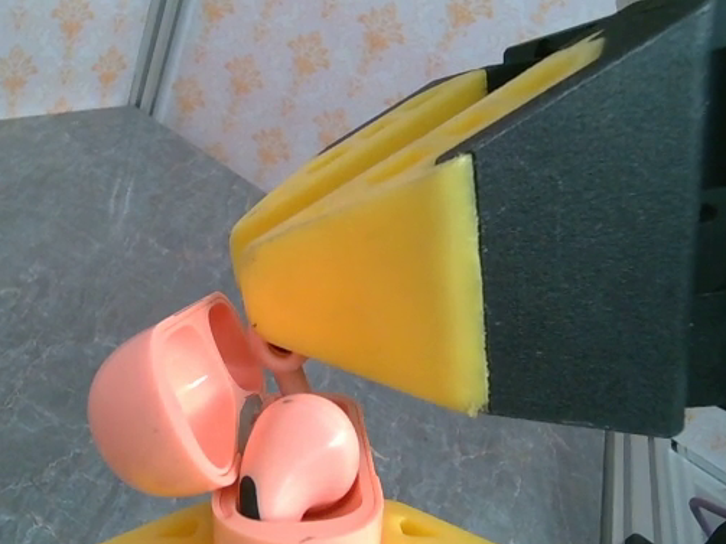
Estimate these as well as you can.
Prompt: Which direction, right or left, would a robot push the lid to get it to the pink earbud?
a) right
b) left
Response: a)

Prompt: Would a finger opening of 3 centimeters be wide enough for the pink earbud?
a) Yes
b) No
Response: a)

